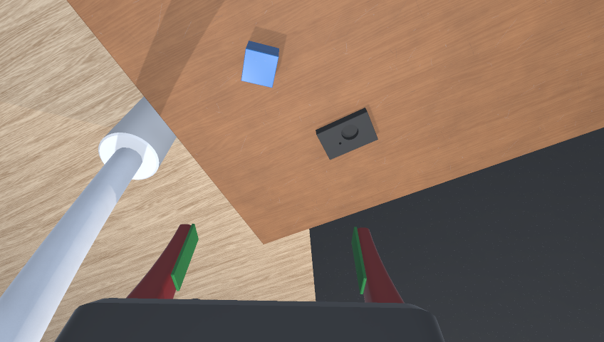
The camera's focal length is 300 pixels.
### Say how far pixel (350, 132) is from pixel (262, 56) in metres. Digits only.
0.19

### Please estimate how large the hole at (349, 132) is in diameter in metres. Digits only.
0.03

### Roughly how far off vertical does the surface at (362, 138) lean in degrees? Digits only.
90

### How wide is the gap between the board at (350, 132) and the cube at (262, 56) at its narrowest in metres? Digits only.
0.11

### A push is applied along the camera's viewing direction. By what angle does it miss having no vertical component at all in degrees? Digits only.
54

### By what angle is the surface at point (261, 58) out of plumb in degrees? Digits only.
90

